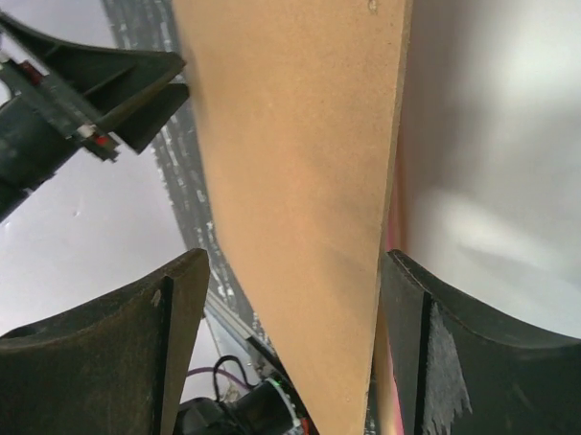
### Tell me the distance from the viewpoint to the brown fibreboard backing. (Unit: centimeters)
19.3

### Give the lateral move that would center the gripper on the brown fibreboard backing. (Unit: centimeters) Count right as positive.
1.0

